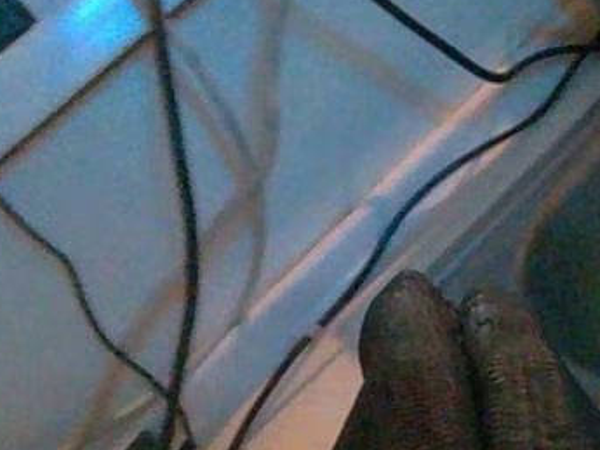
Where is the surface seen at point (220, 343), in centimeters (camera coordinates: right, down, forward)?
(-5.0, 7.7, 46.1)

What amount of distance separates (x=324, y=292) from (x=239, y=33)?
168 millimetres

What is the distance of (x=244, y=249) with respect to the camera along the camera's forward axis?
45.6cm

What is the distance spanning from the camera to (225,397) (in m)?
0.45

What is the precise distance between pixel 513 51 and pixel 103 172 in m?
0.28

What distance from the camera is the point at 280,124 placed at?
0.44 m

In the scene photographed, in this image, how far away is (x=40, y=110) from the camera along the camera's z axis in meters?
0.40

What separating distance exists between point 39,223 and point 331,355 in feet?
0.59

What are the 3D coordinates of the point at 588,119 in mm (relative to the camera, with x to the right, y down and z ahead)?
(183, -67, 431)

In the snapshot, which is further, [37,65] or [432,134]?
[432,134]

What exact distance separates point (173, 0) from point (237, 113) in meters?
0.07

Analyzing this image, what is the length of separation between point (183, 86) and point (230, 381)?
18.3 cm

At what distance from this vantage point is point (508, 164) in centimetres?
45.7

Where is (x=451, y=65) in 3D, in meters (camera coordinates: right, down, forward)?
(0.101, -0.106, 0.468)

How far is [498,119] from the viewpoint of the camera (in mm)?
478

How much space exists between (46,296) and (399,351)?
1.220 feet

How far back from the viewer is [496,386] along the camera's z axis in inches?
2.66

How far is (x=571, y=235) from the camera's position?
39.3 cm

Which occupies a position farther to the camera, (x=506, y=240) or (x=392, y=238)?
(x=392, y=238)

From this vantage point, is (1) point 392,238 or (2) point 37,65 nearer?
(2) point 37,65

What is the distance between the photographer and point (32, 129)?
15.65 inches
